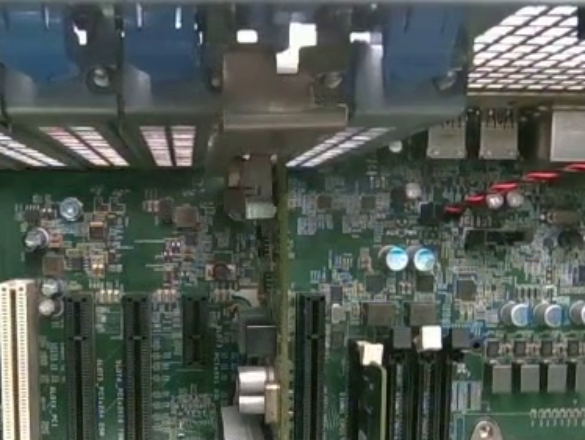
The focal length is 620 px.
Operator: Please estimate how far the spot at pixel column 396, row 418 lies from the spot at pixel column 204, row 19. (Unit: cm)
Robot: 17.0 cm
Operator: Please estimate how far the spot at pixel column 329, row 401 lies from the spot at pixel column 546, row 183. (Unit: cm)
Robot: 11.3 cm
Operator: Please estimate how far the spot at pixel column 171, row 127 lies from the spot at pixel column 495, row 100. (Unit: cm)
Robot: 12.0 cm
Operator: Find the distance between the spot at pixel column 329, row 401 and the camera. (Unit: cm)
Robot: 22.5 cm
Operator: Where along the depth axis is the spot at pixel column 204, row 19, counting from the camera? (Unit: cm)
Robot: 10.5 cm
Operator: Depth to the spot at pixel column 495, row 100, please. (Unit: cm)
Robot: 20.6 cm
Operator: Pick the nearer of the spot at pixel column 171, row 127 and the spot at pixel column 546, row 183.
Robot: the spot at pixel column 171, row 127
